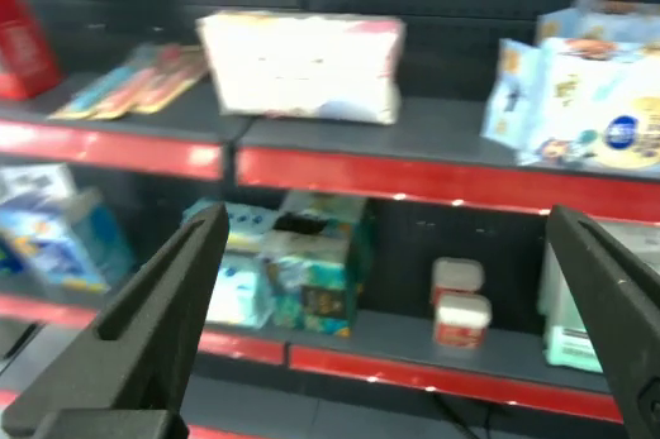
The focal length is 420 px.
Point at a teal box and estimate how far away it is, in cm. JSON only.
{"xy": [62, 232], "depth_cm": 65.5}
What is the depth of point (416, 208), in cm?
75.7
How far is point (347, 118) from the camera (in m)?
0.462
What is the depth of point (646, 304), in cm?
8.8
